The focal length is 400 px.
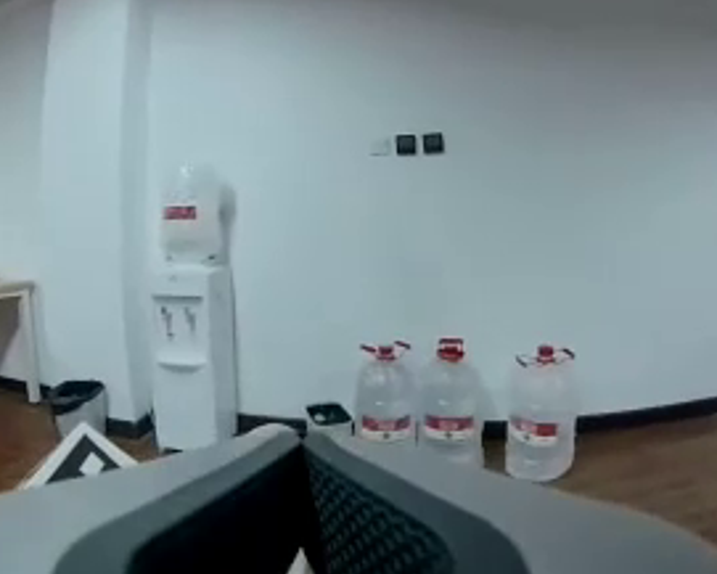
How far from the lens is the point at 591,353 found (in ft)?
5.898

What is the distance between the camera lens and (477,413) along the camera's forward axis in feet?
5.374

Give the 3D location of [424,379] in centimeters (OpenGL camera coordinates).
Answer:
(28.0, -39.2, -168.7)

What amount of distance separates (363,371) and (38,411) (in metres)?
1.891

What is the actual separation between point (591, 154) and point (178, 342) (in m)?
2.031

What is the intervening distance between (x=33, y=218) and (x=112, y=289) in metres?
0.900

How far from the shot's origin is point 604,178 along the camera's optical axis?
167.4 centimetres

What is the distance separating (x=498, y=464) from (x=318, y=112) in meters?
1.751

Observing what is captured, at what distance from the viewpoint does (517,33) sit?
159.6 cm

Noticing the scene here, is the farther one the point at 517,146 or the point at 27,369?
the point at 27,369

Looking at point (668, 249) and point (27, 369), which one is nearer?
point (668, 249)

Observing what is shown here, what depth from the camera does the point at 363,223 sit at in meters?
1.778

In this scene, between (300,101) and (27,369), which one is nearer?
(300,101)

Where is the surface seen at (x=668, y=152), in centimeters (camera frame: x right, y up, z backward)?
(150.6, 59.6, -162.5)

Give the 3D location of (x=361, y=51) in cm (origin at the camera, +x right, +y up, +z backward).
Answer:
(3.2, 108.7, -166.0)

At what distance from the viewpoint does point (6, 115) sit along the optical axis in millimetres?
1792

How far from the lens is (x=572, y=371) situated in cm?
153.5

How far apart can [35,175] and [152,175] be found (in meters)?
0.851

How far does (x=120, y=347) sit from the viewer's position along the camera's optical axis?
168.9cm

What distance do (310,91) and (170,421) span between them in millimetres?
1660

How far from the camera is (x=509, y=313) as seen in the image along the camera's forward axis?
1.795 meters
